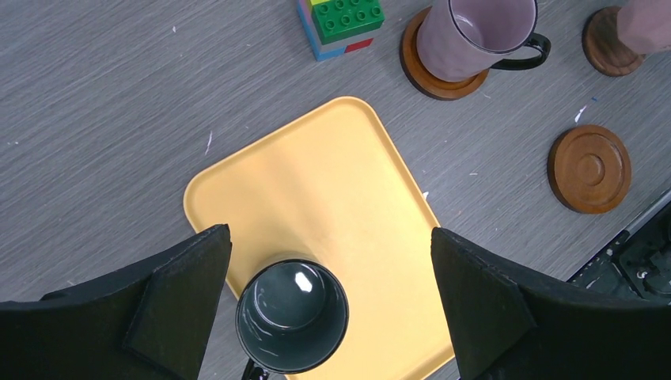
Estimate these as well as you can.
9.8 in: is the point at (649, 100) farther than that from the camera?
yes
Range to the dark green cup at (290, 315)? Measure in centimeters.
Maybe 35 cm.
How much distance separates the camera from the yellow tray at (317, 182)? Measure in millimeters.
Estimated at 368 mm.
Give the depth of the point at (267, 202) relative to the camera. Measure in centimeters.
Roughly 36 cm.
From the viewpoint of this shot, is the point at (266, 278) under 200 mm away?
no
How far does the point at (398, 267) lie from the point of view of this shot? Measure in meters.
Roughly 0.38 m from the viewpoint.
